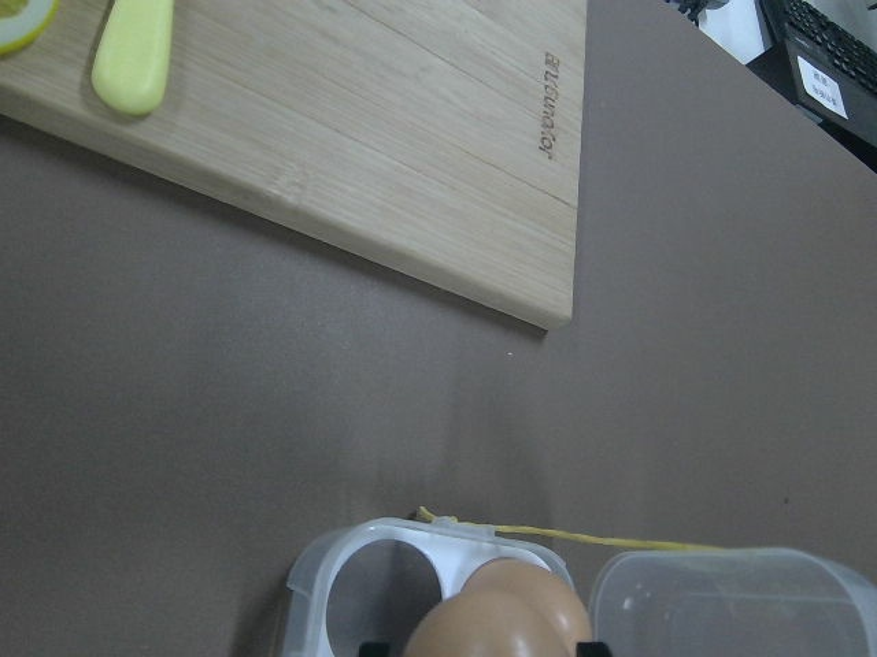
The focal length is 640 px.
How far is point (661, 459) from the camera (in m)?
0.334
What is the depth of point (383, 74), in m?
0.284
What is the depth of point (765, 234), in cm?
45.5
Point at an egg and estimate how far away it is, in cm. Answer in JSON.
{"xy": [530, 582], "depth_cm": 20.9}
